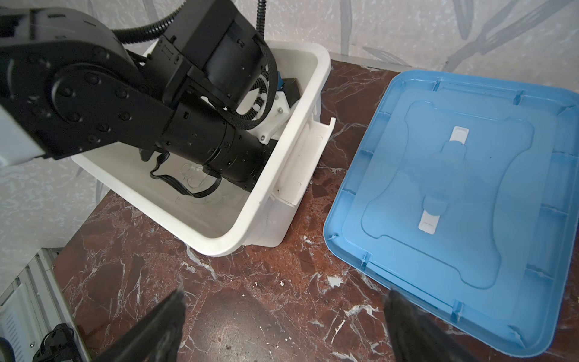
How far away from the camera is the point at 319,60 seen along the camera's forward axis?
218 millimetres

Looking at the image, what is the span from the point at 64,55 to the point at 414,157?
0.380 m

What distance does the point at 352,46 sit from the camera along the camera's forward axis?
17.60 inches

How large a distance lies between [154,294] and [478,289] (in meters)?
0.480

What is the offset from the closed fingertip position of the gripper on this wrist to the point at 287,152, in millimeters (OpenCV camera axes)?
(6, -76, 95)

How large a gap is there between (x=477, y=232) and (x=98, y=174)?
1.603 ft

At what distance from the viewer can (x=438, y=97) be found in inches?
13.35

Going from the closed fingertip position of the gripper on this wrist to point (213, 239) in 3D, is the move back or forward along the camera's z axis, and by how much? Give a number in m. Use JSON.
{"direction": "forward", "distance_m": 0.080}

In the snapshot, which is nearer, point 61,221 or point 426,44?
point 426,44

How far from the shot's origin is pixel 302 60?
236 mm

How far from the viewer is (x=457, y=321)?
0.231 m

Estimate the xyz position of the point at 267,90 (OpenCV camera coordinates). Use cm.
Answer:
(-1.5, -8.5, 20.1)

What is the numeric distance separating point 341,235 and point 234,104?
0.751 ft

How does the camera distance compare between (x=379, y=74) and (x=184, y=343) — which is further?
(x=379, y=74)

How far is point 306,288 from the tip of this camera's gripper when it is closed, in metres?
0.226

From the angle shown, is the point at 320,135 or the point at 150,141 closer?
the point at 150,141

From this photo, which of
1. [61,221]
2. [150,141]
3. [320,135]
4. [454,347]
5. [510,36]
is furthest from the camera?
[61,221]

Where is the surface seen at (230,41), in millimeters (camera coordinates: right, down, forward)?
(-40, -103, 159)

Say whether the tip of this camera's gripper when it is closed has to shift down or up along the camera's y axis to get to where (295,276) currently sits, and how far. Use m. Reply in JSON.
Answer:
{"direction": "down", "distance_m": 0.082}

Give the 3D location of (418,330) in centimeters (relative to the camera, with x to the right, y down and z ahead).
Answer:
(4.7, 4.7, 7.0)

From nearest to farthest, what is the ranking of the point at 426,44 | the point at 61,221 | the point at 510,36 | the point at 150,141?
the point at 150,141 → the point at 510,36 → the point at 426,44 → the point at 61,221

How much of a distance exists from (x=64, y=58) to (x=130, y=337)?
131mm

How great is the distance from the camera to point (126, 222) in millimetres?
452

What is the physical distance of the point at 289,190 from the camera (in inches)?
7.63

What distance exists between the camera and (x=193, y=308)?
0.334 meters

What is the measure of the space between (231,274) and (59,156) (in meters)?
0.269

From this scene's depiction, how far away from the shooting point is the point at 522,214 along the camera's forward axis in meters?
0.252
